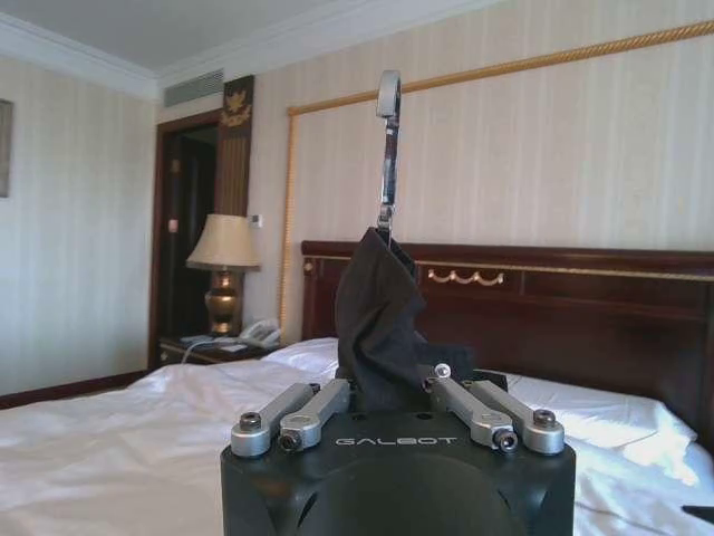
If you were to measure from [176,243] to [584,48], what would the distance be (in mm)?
3090

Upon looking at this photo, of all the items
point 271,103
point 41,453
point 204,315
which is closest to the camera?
point 41,453

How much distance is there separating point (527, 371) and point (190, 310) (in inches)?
109.75

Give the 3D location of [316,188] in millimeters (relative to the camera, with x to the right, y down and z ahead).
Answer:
(-253, -495, 2548)

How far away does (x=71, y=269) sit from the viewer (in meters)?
3.14

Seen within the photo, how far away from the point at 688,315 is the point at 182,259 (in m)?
3.36

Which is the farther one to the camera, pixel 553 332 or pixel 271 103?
pixel 271 103

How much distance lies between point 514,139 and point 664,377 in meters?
1.09

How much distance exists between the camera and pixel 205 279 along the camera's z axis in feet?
12.09

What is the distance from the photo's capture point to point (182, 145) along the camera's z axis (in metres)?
3.56

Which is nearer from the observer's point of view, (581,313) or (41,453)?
(41,453)

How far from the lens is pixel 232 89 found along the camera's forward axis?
2.96m

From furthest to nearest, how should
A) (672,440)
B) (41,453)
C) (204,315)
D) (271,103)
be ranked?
(204,315), (271,103), (672,440), (41,453)

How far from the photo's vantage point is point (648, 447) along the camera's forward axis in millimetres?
1176

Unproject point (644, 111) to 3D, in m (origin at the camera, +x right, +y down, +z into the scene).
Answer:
(1.059, -0.606, 1.627)

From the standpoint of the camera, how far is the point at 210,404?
1413mm

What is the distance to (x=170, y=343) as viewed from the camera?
2.43m

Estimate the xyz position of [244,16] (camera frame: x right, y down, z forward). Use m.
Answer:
(-0.692, -1.546, 2.620)

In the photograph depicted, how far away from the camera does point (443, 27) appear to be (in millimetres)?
2099

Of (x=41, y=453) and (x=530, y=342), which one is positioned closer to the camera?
(x=41, y=453)

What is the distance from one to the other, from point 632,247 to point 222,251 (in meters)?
2.02

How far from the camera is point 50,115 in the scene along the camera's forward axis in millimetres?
2973

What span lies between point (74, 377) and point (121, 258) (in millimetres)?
937
